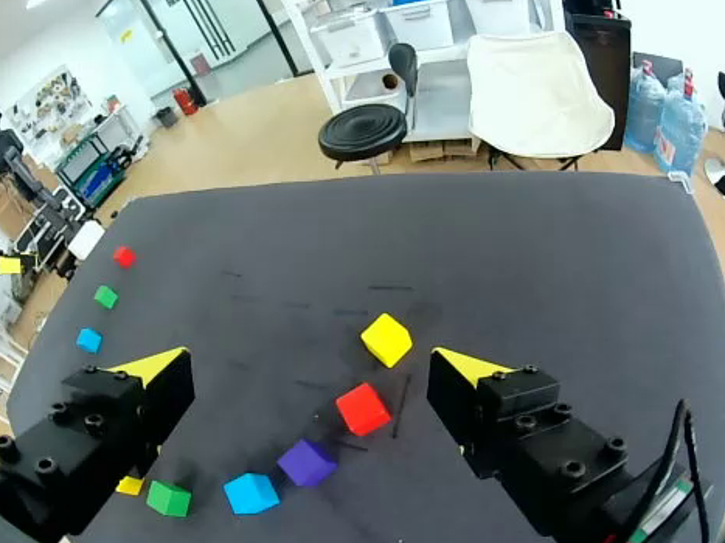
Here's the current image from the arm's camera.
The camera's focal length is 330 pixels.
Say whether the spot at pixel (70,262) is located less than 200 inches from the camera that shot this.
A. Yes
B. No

A

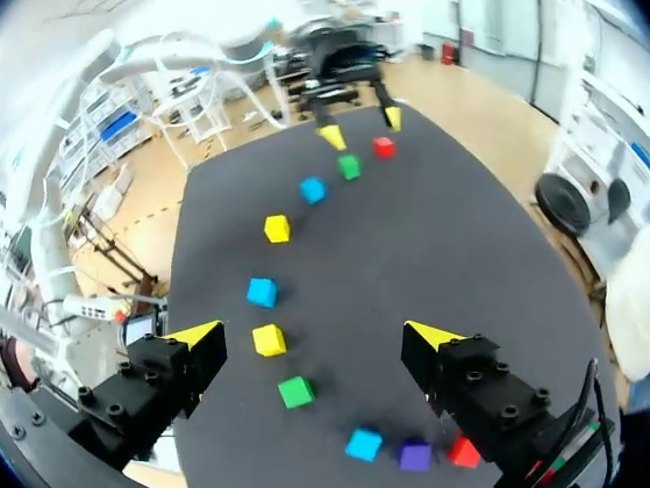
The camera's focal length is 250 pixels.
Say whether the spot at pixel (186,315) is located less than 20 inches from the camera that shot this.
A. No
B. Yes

B

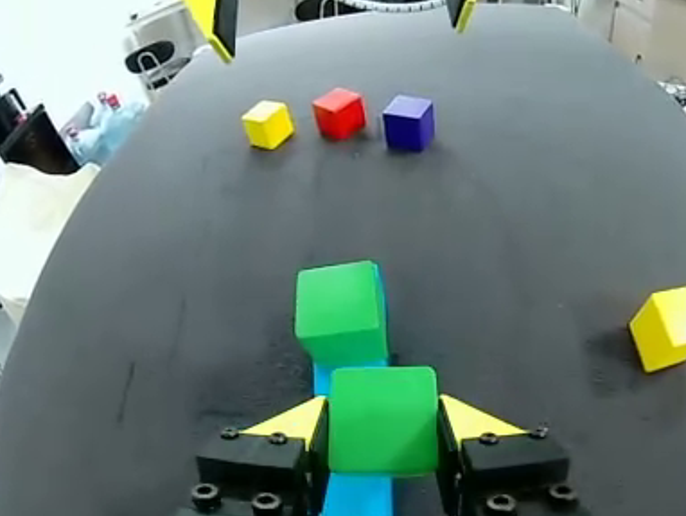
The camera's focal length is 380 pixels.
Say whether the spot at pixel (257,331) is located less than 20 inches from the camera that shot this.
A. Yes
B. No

A

